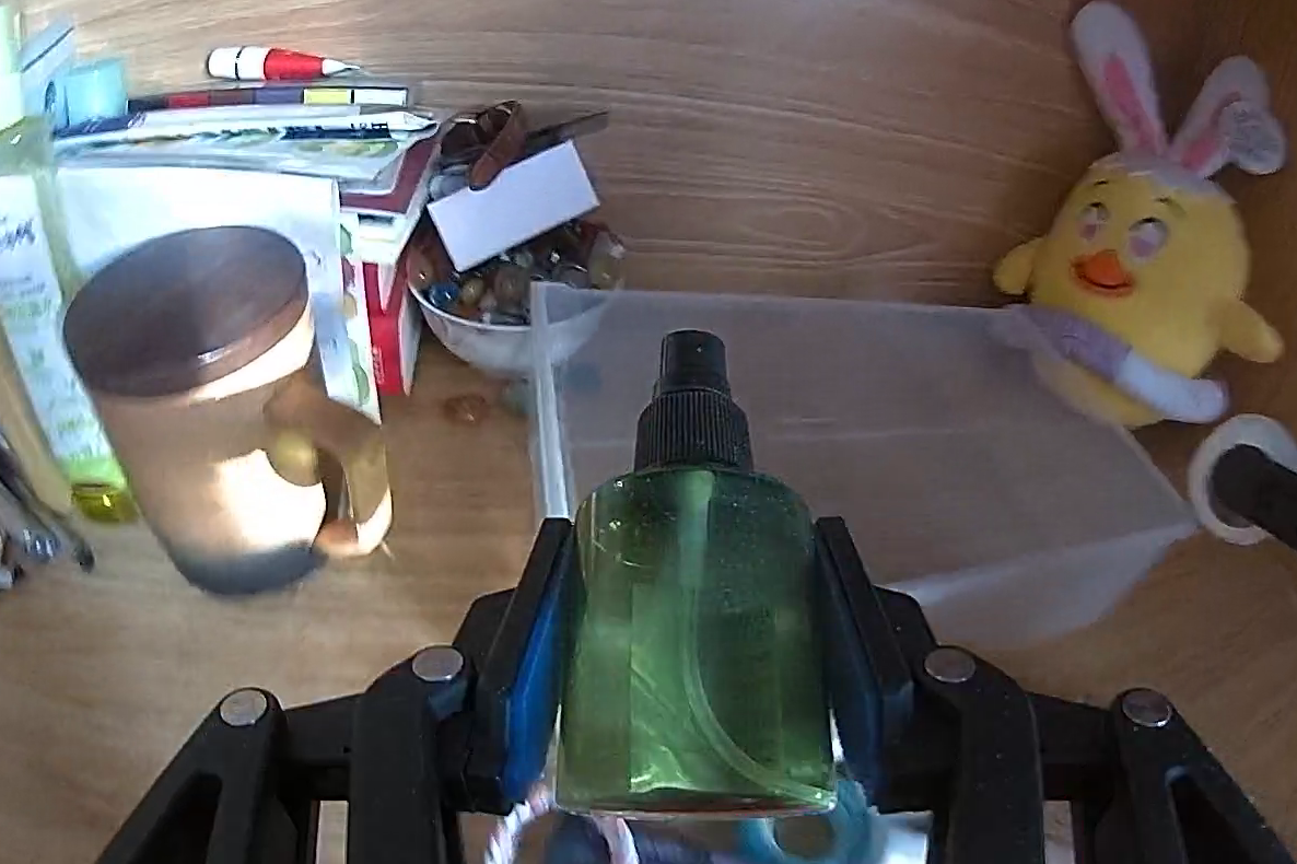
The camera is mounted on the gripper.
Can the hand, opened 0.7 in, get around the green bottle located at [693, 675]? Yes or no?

No.

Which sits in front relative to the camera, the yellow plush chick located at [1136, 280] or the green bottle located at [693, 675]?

The green bottle, it seems.

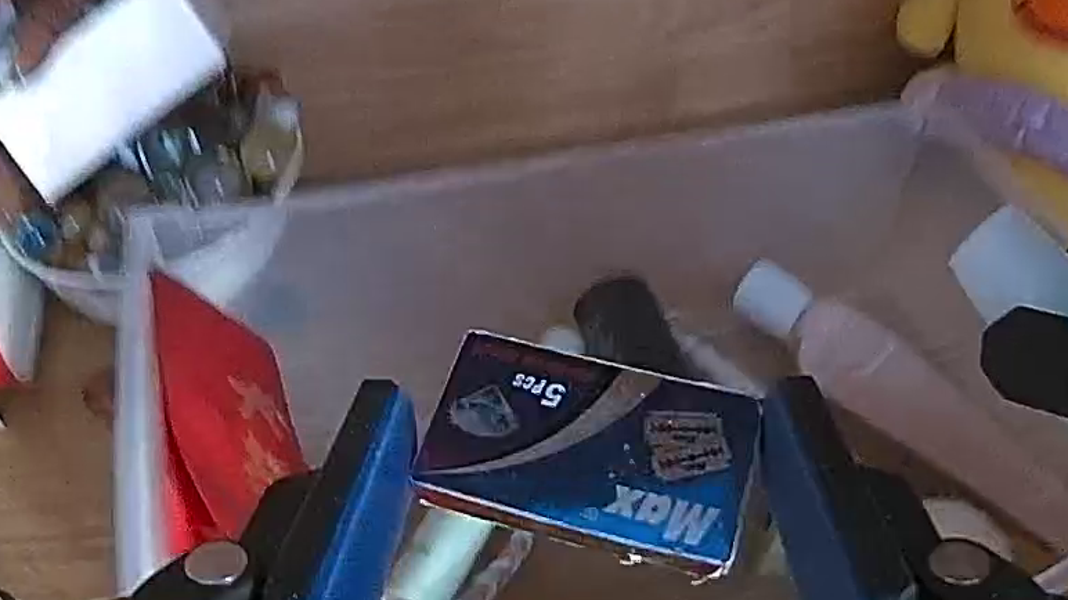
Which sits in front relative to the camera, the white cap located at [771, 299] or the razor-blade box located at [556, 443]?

The razor-blade box, it seems.

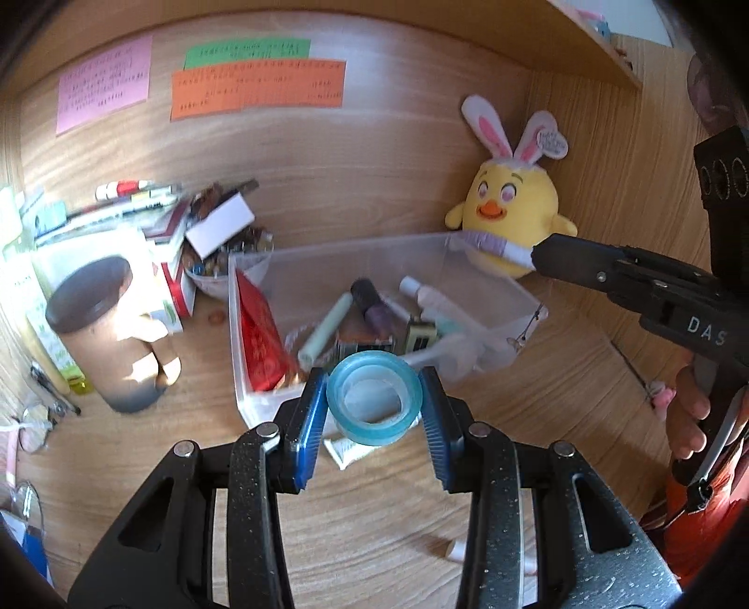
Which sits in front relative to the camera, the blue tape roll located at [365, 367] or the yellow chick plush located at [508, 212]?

The blue tape roll, it seems.

